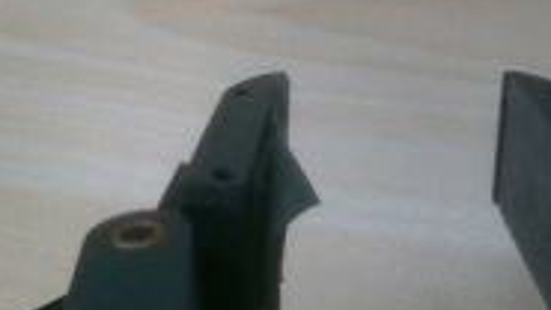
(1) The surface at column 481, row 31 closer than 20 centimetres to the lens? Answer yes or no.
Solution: yes
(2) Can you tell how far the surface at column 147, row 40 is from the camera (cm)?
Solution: 20 centimetres
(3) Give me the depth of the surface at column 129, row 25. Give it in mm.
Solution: 208 millimetres
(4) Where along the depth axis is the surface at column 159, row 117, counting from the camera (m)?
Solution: 0.19 metres
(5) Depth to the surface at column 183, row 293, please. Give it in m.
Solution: 0.06 metres
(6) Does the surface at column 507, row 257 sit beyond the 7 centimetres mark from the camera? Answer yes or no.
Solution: yes
